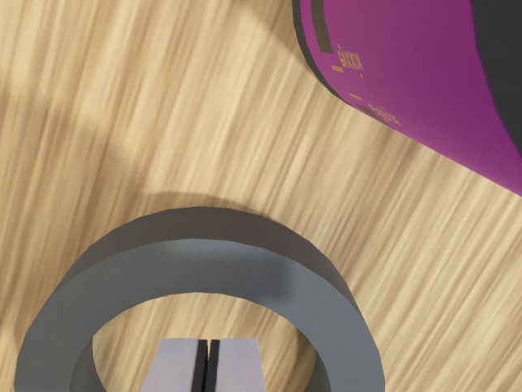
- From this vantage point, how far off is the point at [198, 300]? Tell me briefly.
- 148 millimeters from the camera.
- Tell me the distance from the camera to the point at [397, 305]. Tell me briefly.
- 153 millimeters from the camera.
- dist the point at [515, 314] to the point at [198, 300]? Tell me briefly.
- roughly 106 millimeters
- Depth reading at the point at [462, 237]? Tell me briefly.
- It's 147 millimeters away.
